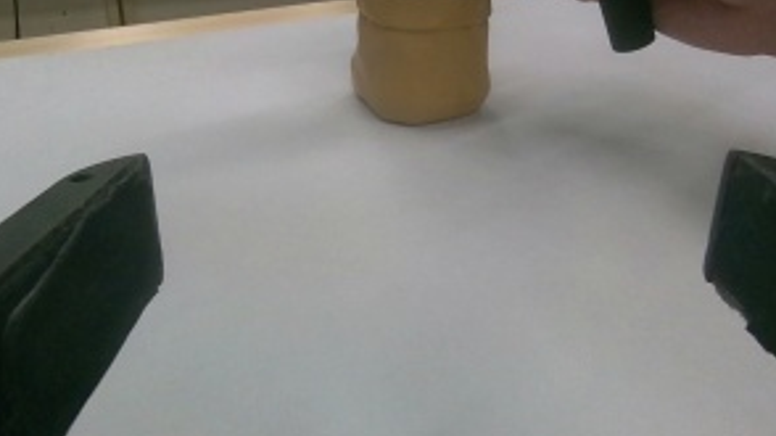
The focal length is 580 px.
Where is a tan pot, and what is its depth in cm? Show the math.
Position in the image: (418, 62)
Endpoints: (357, 46), (487, 50)
Span in the image = √((487 - 357)² + (50 - 46)²) = 130 px
True span ≈ 7.5 cm
Depth = focal length · true span / span in the image = 580 · 7.5 / 130 = 33.5 cm
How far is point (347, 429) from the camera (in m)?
0.17
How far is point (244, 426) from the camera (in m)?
0.17
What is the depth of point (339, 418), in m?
0.17
